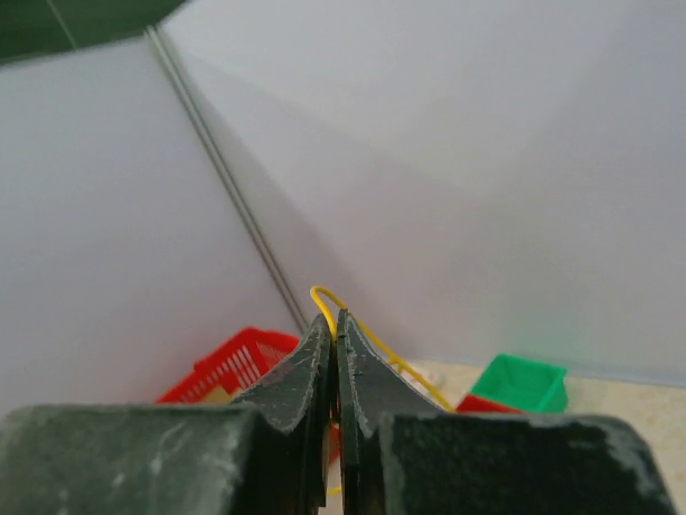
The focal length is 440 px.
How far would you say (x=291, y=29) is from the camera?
84.2 centimetres

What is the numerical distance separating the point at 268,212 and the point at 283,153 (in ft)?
0.63

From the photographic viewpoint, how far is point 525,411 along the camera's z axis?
0.84m

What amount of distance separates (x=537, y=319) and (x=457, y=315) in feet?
0.57

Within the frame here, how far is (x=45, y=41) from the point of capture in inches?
120.18

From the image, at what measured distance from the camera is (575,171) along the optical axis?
0.69 m

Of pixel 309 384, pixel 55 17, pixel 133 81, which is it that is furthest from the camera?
pixel 55 17

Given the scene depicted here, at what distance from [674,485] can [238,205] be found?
1.05m

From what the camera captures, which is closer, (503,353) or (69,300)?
(69,300)

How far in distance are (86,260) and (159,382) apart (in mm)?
314

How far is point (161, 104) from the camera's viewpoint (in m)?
1.04

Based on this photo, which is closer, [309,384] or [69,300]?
[309,384]

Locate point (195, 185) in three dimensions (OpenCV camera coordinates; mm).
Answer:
(-366, -179, 1091)

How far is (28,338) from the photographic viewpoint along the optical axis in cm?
81.3

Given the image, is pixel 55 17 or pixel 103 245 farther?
pixel 55 17

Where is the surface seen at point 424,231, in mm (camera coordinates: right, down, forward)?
(169, -54, 907)

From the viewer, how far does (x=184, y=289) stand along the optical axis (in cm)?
105.2

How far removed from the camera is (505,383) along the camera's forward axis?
902mm

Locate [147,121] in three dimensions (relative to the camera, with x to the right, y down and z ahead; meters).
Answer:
(-0.451, -0.313, 1.010)

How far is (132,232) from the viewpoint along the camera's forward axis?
0.97m

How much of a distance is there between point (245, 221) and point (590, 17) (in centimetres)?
87.9

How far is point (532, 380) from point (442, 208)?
378 millimetres

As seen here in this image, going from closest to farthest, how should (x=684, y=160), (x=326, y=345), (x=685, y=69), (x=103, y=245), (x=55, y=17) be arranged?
(x=326, y=345) → (x=685, y=69) → (x=684, y=160) → (x=103, y=245) → (x=55, y=17)
